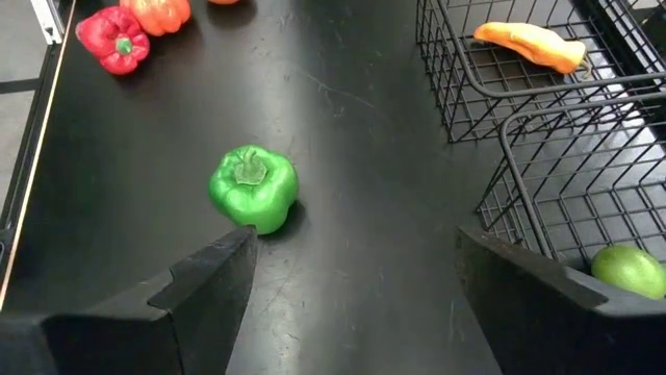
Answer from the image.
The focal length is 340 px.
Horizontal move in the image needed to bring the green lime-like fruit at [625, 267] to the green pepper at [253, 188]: left.
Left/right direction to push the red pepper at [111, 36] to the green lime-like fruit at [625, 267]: right.
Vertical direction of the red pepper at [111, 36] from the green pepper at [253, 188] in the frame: up
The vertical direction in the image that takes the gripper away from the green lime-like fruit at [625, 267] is up.
